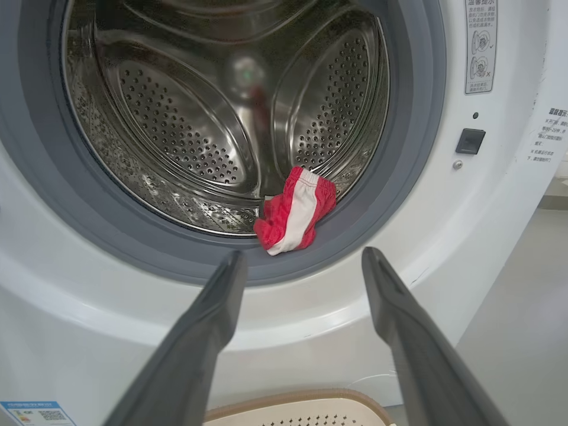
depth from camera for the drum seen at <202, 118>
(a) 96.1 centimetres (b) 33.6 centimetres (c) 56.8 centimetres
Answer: c
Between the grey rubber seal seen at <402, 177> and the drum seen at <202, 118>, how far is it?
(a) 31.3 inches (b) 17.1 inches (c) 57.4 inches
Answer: b
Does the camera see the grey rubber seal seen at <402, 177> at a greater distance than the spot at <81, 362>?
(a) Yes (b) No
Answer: b
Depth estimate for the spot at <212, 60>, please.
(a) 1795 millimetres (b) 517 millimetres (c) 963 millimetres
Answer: b
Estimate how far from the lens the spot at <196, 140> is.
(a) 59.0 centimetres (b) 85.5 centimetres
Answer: a
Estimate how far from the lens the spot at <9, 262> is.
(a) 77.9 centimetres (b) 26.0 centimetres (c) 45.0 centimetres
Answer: b
